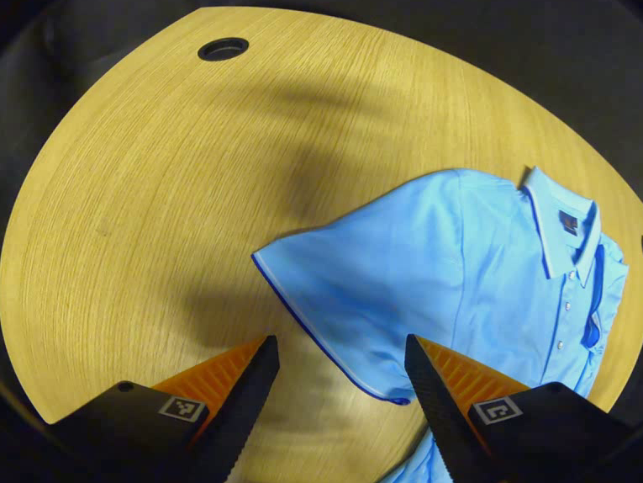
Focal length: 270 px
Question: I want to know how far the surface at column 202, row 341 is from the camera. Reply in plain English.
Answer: The surface at column 202, row 341 has a depth from the camera of 5.9 inches.

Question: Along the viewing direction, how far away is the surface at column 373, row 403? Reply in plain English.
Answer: Looking through the camera, the surface at column 373, row 403 is about 6.1 inches away.

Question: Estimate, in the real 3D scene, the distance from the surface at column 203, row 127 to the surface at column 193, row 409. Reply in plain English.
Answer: From the surface at column 203, row 127 to the surface at column 193, row 409 it is 7.9 inches.

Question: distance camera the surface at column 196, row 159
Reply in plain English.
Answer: The distance from the camera to the surface at column 196, row 159 comes out to 6.7 inches.

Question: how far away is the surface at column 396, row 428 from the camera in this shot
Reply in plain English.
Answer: The camera is separated from the surface at column 396, row 428 by 6.0 inches.

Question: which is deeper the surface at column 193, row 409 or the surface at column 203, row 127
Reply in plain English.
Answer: Comparing how far the surface at column 193, row 409 and the surface at column 203, row 127 are from the camera, the farther is the surface at column 203, row 127.

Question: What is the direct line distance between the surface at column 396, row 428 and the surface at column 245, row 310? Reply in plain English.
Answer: The vector from the surface at column 396, row 428 to the surface at column 245, row 310 has a length of 6.0 inches.

